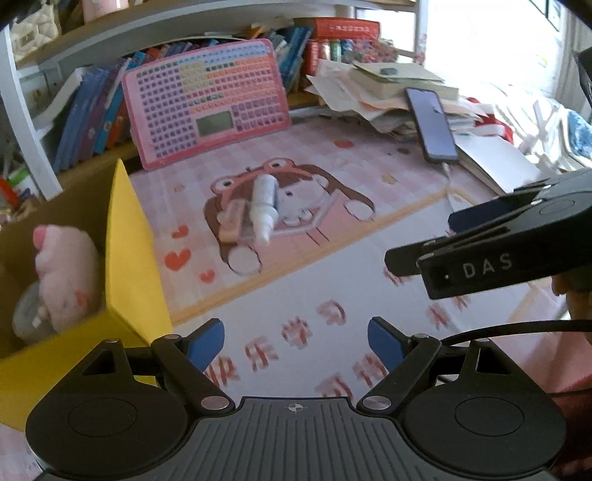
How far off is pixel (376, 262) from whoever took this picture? 287 millimetres
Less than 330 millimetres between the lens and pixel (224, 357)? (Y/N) Y
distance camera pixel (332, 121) 567 millimetres
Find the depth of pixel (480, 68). 937 millimetres
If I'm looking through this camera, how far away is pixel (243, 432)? 50 millimetres
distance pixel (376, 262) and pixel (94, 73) 623 millimetres
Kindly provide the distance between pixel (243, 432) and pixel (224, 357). 186 millimetres
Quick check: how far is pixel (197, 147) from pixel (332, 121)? 300 millimetres
